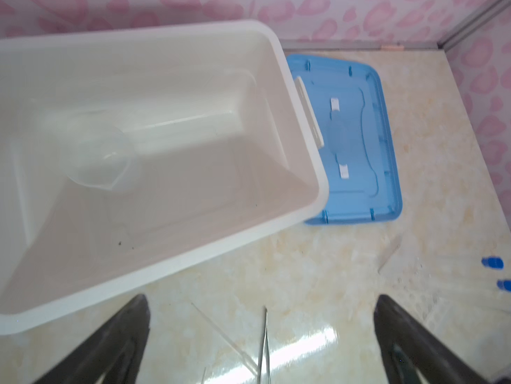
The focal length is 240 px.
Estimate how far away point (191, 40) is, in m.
0.274
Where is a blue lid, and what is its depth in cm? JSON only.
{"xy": [344, 88], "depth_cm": 52.5}
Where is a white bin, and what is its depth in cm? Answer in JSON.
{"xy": [146, 79], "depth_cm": 30.2}
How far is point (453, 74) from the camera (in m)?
0.688
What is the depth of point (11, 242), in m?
0.214
